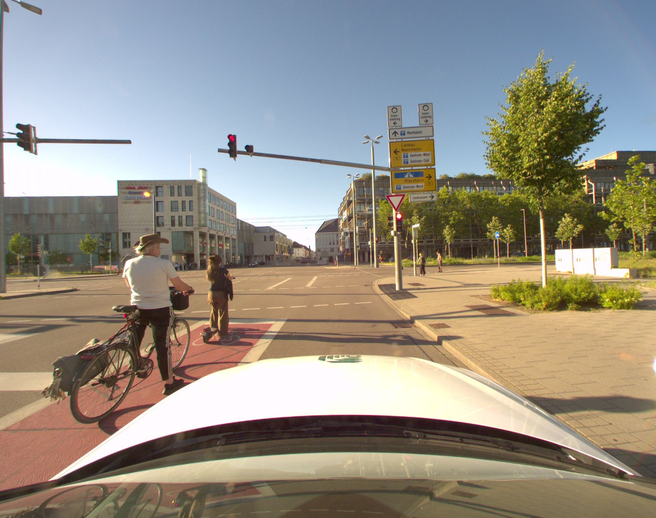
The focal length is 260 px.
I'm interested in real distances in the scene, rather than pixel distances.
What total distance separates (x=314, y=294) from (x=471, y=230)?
185 ft

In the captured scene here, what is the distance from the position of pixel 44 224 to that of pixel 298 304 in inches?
3244

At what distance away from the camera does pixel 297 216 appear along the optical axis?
34.1 m

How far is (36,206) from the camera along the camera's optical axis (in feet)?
200

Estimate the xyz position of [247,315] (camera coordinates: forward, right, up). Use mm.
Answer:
(7049, -2130, -1491)

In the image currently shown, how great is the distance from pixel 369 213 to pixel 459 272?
1852 inches

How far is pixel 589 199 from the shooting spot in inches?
2646

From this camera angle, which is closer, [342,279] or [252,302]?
[252,302]

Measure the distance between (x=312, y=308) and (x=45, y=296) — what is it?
41.1 ft

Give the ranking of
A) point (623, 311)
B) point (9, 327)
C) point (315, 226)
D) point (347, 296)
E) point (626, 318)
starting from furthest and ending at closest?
1. point (315, 226)
2. point (347, 296)
3. point (9, 327)
4. point (623, 311)
5. point (626, 318)

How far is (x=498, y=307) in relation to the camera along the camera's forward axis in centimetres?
661

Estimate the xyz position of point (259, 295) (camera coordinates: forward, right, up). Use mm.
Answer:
(10750, -2747, -1445)

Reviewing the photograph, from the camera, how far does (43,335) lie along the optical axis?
555 cm

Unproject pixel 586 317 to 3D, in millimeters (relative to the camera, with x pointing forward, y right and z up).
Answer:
(5144, 5223, -1167)

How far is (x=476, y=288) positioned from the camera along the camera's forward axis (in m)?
10.0

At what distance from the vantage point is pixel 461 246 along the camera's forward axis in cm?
6701

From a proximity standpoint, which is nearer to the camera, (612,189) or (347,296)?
(347,296)

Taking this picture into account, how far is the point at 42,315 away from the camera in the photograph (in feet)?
24.7

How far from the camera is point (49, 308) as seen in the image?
8665 mm

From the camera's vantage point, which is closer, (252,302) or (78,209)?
(252,302)

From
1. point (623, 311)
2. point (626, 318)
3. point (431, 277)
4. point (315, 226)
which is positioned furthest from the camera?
point (315, 226)

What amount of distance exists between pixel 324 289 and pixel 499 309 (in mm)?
7197

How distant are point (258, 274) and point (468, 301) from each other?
20522 mm
